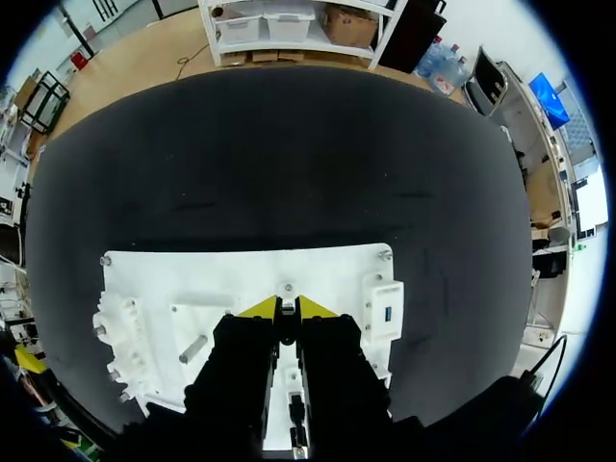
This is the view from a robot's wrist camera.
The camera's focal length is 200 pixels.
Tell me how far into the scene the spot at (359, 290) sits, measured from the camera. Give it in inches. ~6 inches.
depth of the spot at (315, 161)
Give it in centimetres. ~18 centimetres.
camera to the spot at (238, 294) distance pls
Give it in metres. ~0.15 metres.
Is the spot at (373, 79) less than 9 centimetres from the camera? No.
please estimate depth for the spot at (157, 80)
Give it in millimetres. ~896 millimetres.
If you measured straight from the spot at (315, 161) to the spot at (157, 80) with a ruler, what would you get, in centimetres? ~156 centimetres.
